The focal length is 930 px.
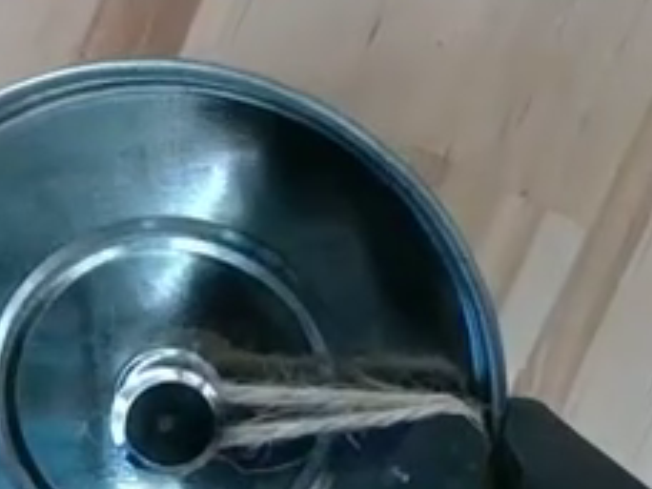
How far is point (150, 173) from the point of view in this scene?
0.365 feet

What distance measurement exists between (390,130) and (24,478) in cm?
8.4

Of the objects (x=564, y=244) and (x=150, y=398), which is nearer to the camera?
(x=150, y=398)

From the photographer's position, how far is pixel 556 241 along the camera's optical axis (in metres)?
0.165

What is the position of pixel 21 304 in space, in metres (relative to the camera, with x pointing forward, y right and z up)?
(0.115, -0.037, -0.007)

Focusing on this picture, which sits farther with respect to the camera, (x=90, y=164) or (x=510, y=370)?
(x=510, y=370)

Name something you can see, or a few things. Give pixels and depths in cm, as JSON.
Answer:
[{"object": "squat silvery holder", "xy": [147, 390], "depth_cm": 10.9}, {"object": "twine", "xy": [396, 410], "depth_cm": 10.5}]

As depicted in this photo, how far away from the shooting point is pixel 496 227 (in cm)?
16.6

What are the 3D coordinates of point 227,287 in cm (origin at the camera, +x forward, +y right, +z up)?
(11.2, -1.2, -0.5)

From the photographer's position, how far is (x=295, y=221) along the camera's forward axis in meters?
0.110

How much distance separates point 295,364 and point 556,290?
0.073 m

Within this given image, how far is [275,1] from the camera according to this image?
0.161 metres

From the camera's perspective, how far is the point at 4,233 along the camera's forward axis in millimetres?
114

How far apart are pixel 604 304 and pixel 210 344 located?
85mm

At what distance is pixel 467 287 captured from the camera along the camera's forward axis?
4.29 inches

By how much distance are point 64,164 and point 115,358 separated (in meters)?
0.024

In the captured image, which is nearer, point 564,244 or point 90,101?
point 90,101

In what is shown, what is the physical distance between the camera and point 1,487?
0.118 m
